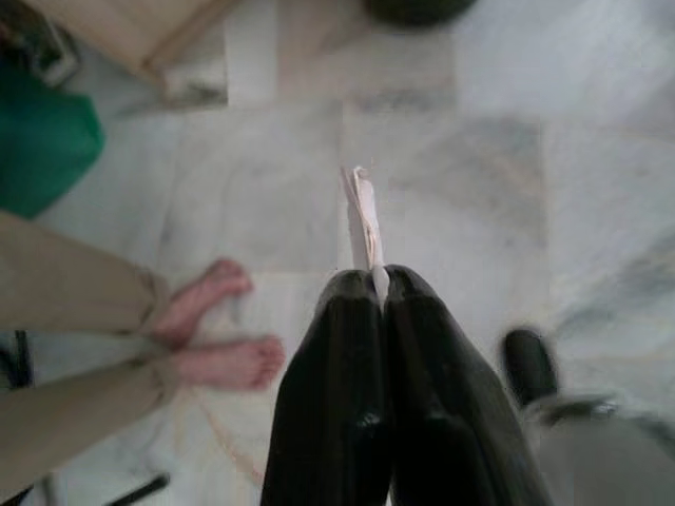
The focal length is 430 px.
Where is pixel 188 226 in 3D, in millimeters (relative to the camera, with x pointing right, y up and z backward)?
(-306, 56, -854)

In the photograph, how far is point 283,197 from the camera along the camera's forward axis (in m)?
0.796

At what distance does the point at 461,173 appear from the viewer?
0.693 m

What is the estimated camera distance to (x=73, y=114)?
89.8cm

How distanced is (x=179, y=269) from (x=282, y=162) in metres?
0.293

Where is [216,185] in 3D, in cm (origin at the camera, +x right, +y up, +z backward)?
(-24.6, 13.7, -84.6)

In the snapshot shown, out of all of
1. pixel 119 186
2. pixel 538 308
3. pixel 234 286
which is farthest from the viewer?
pixel 119 186

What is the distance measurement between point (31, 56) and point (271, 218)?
64.3cm

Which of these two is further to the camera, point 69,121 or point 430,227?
point 69,121

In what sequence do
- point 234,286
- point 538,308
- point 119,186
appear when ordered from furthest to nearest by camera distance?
point 119,186 → point 234,286 → point 538,308

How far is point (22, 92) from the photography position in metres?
0.840

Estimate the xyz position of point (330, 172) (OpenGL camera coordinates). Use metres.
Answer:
(-0.020, 0.148, -0.773)

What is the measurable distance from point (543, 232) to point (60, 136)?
0.926 m

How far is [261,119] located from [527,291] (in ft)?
1.893

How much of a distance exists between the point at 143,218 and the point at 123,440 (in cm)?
44.3

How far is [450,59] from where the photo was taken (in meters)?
0.738

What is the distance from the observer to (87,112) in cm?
93.1

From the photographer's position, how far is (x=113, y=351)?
0.883 metres

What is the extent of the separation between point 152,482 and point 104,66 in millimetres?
890

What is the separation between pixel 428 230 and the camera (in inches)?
27.34

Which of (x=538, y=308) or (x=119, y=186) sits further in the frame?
(x=119, y=186)

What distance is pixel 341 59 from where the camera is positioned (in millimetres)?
818

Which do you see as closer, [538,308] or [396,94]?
[538,308]
